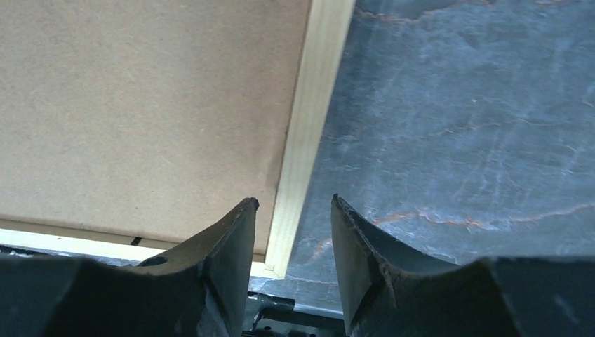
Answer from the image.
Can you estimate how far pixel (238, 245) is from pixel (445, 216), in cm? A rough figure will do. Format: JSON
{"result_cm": 15}
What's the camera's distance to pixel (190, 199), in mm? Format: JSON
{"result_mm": 179}
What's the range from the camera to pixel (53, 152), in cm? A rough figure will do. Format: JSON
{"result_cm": 16}
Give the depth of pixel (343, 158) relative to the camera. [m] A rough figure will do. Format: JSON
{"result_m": 0.17}
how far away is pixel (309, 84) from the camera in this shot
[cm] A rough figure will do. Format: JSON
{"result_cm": 13}
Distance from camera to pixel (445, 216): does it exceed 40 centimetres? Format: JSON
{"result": false}
